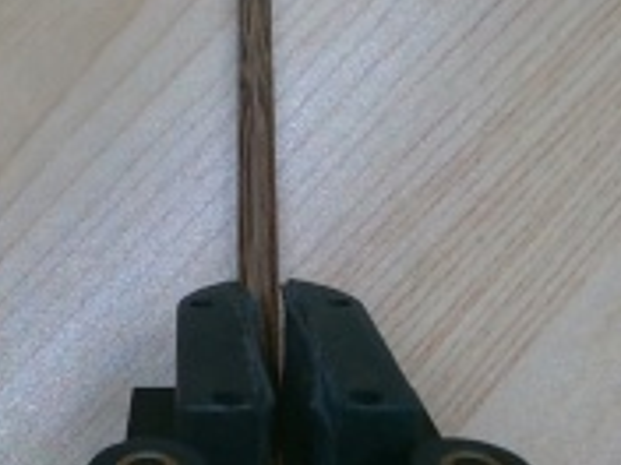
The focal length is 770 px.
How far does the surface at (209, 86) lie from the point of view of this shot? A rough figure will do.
about 13 centimeters

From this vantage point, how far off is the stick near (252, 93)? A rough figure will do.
about 13 centimeters

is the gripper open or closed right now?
almost fully closed

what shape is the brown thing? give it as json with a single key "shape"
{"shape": "long, thin and straight"}

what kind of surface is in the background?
light wood-grain surface

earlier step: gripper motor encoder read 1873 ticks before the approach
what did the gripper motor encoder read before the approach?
1873 ticks

